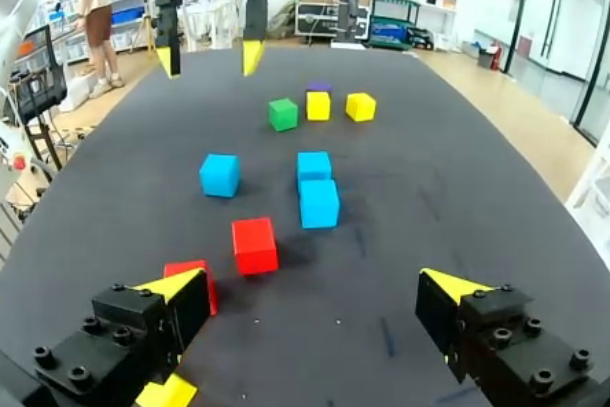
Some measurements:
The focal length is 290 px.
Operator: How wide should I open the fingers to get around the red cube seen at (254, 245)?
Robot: About 2.9 cm.
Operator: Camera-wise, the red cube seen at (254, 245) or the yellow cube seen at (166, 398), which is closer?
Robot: The yellow cube.
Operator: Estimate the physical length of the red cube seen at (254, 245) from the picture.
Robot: About 4.2 cm.
